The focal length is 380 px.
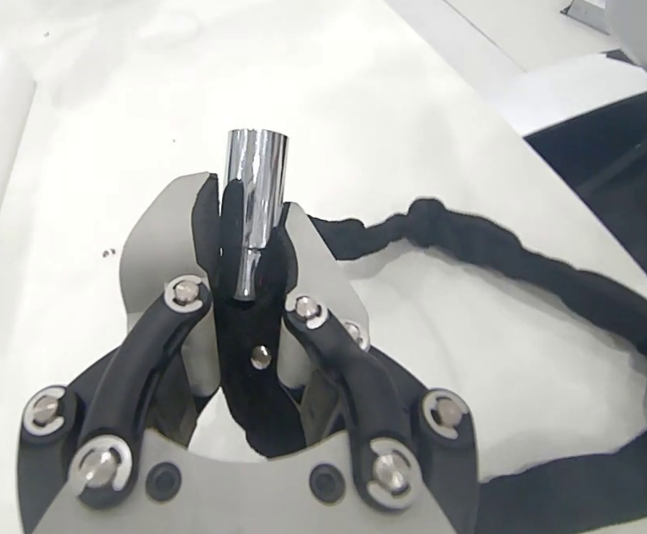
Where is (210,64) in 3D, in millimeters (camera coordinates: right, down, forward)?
(-103, -188, 325)

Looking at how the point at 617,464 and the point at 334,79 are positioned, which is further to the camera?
the point at 334,79

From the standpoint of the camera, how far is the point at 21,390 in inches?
7.75

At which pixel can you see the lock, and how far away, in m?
(257, 185), 0.107 m

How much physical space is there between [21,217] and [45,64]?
21.5cm

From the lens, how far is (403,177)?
0.26m

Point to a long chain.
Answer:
[561,280]

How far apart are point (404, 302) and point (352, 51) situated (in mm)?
231

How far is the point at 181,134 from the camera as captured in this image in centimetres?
28.5

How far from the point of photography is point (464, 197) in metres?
0.25

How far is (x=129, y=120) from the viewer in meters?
0.29

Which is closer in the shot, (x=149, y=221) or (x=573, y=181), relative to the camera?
(x=149, y=221)

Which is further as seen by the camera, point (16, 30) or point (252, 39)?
point (16, 30)

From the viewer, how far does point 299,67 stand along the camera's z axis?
12.46 inches

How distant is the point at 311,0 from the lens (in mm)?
364

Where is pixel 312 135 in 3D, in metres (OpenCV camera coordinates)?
(-0.007, -0.097, 0.279)

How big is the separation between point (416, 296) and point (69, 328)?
203mm

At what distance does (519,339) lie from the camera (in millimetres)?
211

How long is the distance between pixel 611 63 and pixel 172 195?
0.86 m
